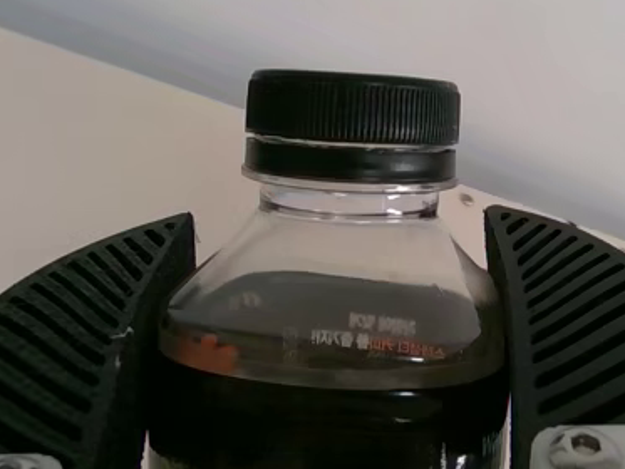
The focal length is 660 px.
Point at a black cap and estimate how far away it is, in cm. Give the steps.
Location: (391, 114)
Edge pixels: (348, 181), (355, 74)
Size in pixels = √((355 − 348)² + (181 − 74)²) = 107 px
Actual size ≈ 1.7 cm
Depth = focal length × actual size ÷ size in pixels = 660 × 1.7 ÷ 107 = 10.5 cm
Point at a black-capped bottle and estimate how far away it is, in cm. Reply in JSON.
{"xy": [330, 386], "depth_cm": 8.5}
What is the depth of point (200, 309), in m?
0.10
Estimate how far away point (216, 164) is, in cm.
47.9
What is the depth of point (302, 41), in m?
0.56
